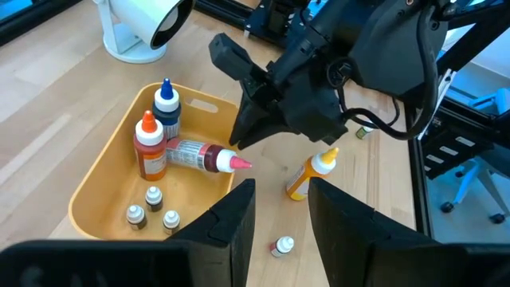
Input: Counting everything to the gripper's right as seen by the camera, is the pink-tipped bottle at (203, 155) one of the things counted?
Options: yes | no
Output: no
Input: Which way should the wrist camera pan, right or left, to push the orange-capped bottle at (148, 147) out of the image soonest?
Options: right | left
Output: right
